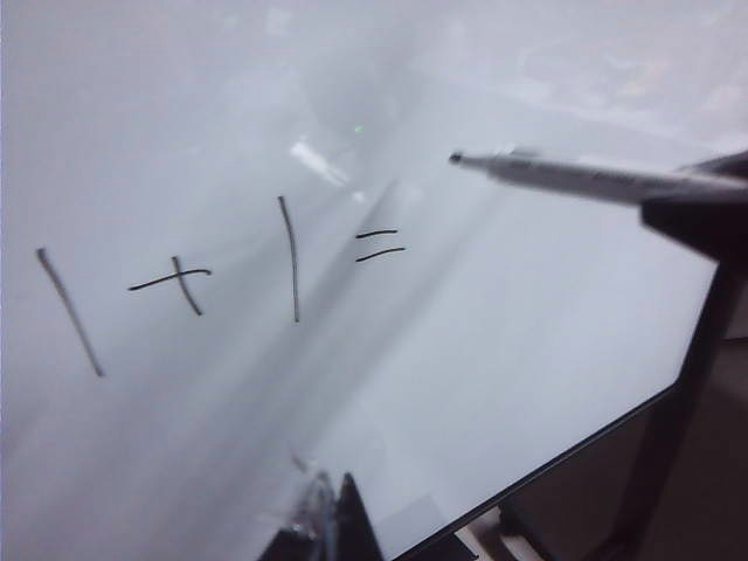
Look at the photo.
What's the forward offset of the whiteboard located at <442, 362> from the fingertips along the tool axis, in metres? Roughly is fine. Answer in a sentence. The fingertips would draw even with the whiteboard located at <442, 362> after a forward move of 0.23 metres.
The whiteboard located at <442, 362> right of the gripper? yes
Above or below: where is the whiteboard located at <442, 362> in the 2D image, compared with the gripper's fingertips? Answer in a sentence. In the 2D image, the whiteboard located at <442, 362> is above the gripper's fingertips.
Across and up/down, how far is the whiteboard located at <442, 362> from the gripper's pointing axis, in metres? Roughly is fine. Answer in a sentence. The alignment correction needed for the whiteboard located at <442, 362> in the gripper frame is 0.05 metres right and 0.14 metres down.
